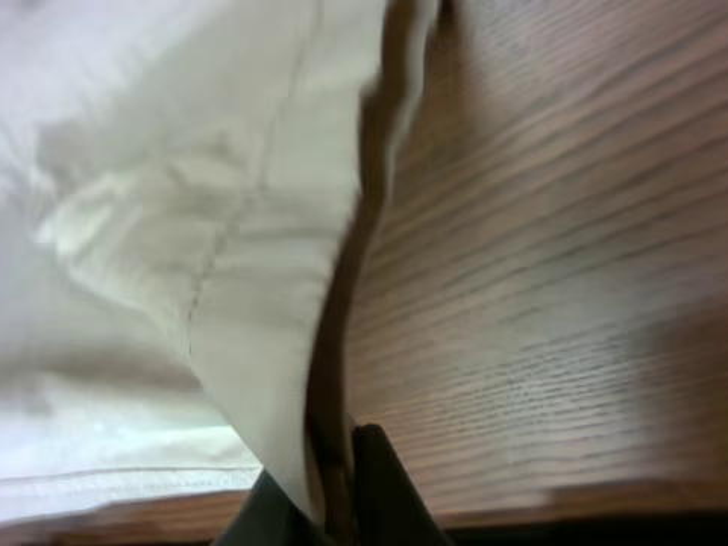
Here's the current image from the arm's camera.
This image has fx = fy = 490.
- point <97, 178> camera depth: 28 cm.
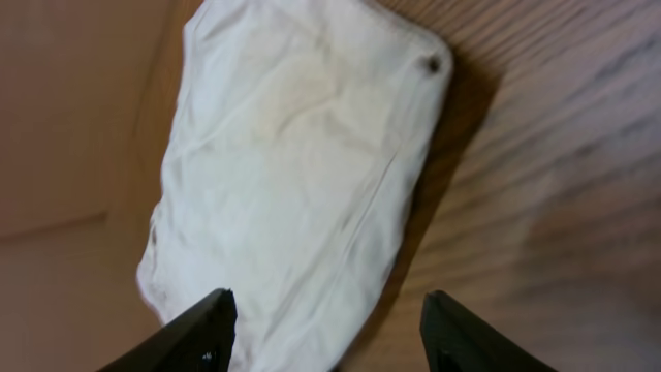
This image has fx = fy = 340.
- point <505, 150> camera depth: 13 cm.
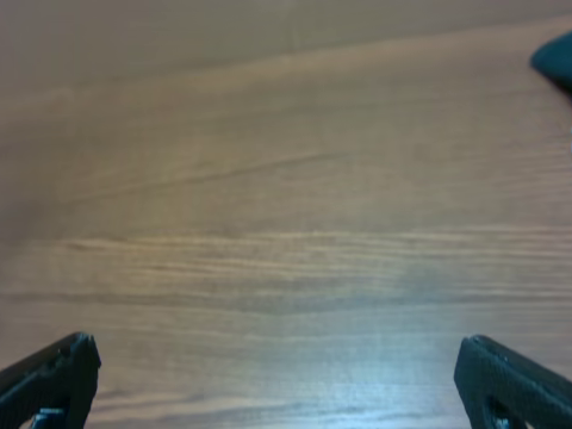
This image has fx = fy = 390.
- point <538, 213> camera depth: 36 cm.
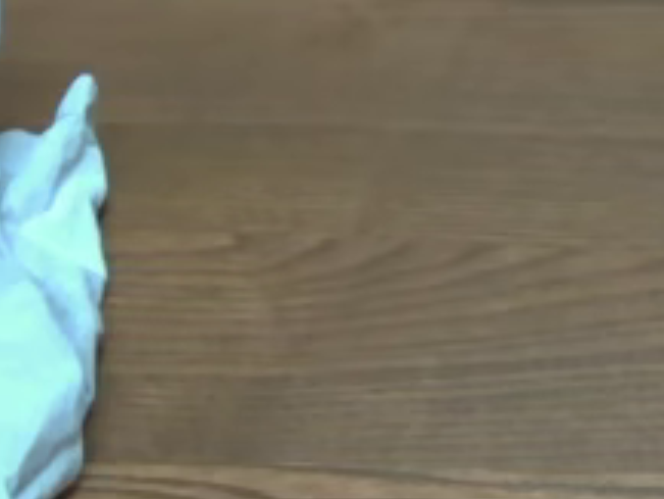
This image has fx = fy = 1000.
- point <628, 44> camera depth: 54 cm.
